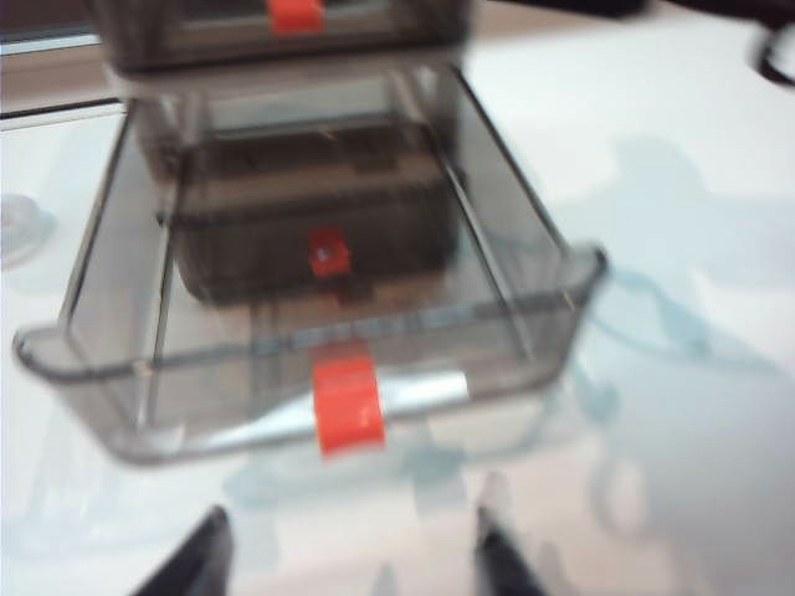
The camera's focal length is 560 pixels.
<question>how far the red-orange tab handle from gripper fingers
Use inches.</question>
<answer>Around 1.4 in to the red-orange tab handle.</answer>
